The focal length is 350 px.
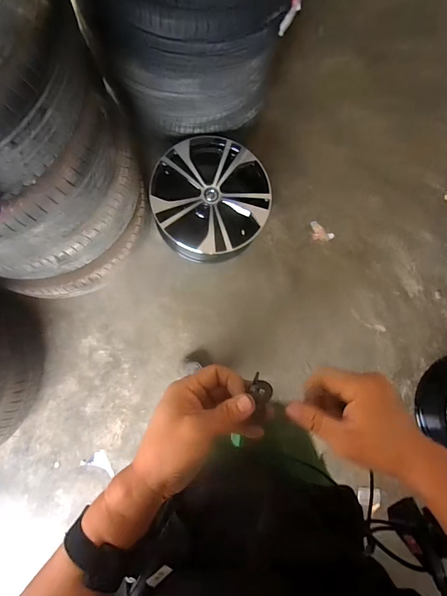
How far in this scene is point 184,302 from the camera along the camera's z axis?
1.425 meters

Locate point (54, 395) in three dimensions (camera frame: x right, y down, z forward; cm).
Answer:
(-60.6, 35.2, 125.9)

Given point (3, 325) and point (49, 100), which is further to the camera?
point (3, 325)

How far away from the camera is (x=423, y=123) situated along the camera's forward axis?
1534 millimetres

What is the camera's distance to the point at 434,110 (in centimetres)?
151.0

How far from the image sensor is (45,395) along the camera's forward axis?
1.253m

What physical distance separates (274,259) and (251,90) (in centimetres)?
59.5

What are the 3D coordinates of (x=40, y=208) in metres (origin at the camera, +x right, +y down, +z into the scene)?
(-0.392, -0.192, 0.751)

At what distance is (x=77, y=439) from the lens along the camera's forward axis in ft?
4.113

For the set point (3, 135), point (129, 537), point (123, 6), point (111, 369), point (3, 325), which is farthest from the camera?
point (111, 369)

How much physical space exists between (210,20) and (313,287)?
3.154 ft

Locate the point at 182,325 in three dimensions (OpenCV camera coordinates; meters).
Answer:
(-0.155, 0.105, 1.324)

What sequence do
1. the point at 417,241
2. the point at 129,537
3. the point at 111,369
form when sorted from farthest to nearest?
the point at 417,241, the point at 111,369, the point at 129,537

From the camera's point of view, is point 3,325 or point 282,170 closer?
point 3,325

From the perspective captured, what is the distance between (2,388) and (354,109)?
1775mm

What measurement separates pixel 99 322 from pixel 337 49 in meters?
1.528

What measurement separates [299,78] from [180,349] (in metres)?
1.306

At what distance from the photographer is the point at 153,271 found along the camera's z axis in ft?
4.582

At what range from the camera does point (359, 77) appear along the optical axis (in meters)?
1.538

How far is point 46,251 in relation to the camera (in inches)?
35.33

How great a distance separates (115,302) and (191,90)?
79.5cm

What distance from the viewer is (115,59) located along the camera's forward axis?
1007 mm
